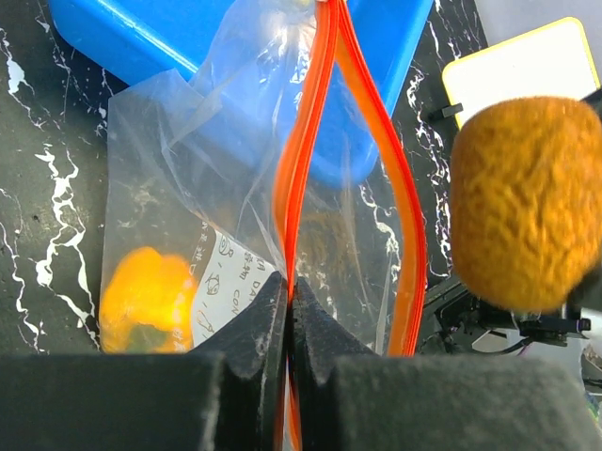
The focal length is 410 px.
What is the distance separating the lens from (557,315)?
0.480 metres

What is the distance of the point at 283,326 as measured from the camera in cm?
9.3

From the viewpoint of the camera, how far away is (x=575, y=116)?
0.106 m

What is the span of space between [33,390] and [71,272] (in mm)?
340

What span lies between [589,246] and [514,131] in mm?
35

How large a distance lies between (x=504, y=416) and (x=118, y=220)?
0.363 metres

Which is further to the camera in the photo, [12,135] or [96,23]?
[12,135]

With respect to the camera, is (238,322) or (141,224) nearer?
(238,322)

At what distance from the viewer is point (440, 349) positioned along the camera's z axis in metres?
0.551

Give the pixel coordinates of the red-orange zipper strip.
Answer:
(310, 132)

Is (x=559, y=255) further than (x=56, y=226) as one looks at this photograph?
No

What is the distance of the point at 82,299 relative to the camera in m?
0.329

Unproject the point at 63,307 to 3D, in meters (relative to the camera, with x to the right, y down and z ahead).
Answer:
(-0.191, 0.066, 0.321)

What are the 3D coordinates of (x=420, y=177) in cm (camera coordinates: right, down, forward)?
(16.9, -6.8, 57.5)

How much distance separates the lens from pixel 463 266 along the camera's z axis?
0.399 feet

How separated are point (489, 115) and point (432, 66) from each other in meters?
0.569

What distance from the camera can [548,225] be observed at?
0.103m

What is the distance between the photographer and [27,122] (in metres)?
0.323
